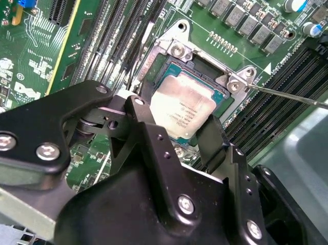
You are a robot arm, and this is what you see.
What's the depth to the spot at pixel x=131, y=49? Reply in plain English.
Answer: Measured from the camera, the spot at pixel x=131, y=49 is 5.3 inches away.
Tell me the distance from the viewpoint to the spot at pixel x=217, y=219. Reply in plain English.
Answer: The spot at pixel x=217, y=219 lies at roughly 2.9 inches from the camera.
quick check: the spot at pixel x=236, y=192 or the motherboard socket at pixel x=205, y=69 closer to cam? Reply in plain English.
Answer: The nearer to the camera, of the spot at pixel x=236, y=192 and the motherboard socket at pixel x=205, y=69, is the spot at pixel x=236, y=192.
